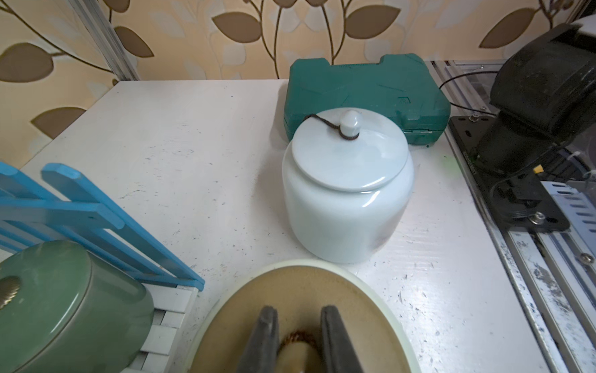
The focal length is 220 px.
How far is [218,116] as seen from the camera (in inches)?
16.98

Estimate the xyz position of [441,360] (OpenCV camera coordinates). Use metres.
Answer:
(0.123, 0.139, 0.188)

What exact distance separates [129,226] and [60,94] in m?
0.541

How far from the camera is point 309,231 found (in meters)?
0.208

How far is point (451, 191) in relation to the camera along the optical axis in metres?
0.293

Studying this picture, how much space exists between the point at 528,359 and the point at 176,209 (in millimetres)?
392

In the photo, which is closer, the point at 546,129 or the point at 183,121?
the point at 546,129

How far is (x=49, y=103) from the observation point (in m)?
0.452

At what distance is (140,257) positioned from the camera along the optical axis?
0.679ft

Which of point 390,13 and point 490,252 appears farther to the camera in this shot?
point 390,13

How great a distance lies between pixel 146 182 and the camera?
0.335 metres

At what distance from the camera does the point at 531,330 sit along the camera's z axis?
199mm

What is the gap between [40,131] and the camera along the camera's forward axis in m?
0.433

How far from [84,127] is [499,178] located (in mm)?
699

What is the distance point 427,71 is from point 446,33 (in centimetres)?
19.0

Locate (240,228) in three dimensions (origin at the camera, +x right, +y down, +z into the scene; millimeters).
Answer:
(-72, 49, 279)

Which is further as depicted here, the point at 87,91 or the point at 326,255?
the point at 87,91

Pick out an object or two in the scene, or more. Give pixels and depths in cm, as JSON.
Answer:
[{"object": "green case", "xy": [365, 84], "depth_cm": 36.4}, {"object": "pale-blue canister", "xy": [347, 205], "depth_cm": 17.2}]
